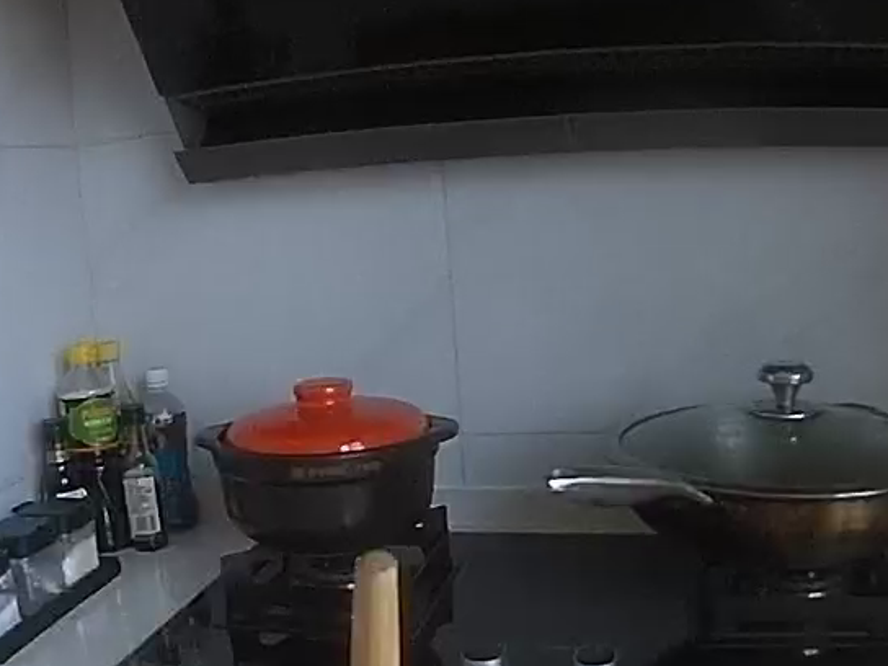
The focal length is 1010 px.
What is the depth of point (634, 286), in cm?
109.2
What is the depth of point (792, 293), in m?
1.039
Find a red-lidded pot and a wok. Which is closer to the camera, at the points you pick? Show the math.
Red-lidded pot: pixel (333, 470), depth ≈ 88.1 cm
Wok: pixel (787, 485), depth ≈ 71.3 cm
Depths: 71.3 < 88.1
Closer: wok
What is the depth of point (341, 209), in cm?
116.6
